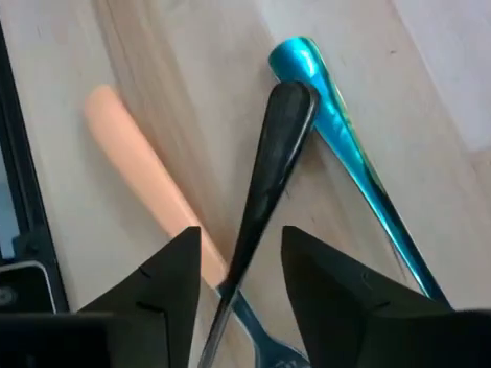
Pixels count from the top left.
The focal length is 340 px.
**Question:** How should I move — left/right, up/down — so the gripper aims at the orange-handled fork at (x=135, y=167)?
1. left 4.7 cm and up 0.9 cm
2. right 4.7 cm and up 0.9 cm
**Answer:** 1

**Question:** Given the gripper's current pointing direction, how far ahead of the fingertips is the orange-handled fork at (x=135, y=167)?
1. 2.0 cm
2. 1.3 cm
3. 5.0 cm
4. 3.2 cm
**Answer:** 3

